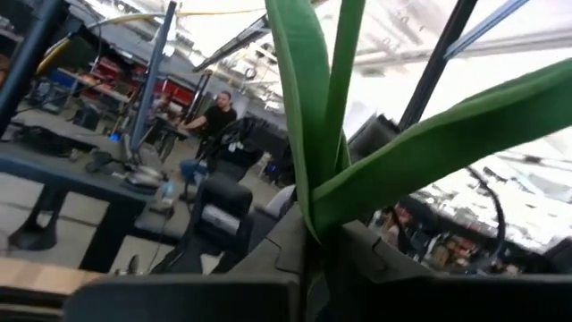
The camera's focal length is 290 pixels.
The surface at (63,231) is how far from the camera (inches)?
Depth: 81.4 in.
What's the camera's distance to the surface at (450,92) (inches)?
The depth is 138.6 in.
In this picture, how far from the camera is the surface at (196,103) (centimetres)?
Approximately 410.4 cm.
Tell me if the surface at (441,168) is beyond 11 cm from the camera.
No.
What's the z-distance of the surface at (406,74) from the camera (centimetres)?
Estimated at 376.3 cm.
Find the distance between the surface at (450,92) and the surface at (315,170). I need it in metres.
I'd say 4.052 m.
